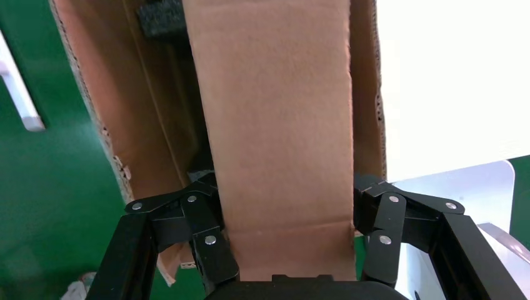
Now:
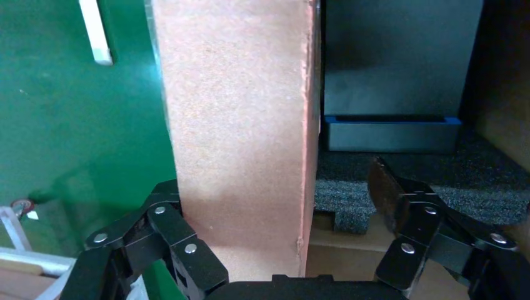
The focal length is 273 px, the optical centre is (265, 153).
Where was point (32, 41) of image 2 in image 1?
out of view
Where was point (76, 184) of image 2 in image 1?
[17, 257]
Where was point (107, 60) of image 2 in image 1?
[39, 126]
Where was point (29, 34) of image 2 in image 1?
out of view
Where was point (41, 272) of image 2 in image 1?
out of view
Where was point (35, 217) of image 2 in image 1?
out of view
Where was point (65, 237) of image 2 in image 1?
out of view
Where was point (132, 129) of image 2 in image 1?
[73, 185]
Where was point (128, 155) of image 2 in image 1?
[72, 212]
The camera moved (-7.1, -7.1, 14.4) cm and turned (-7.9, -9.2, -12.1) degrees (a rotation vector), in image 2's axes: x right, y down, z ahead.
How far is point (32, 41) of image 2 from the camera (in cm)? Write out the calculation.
In image 1: out of view, so can't triangulate
Depth by eye ≈ 80.1 cm
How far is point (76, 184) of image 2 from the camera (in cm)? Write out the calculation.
In image 1: (17, 257)
Lens distortion: small
Without the rotation = (17, 257) rotated by (7.9, 9.2, 12.1) degrees = (83, 165)
Disparity in y = 165 − 184 = -19 px
Pixels from centre = 165 − 153 = 12 px
Depth = (focal length × move down − pixels from centre × move ahead) ÷ disparity = (273 × (-7.1) − 12 × 14.4) ÷ (-19) = (-1938.3 − 172.8) ÷ (-19) = -2111.1 ÷ (-19) = 111.1 cm
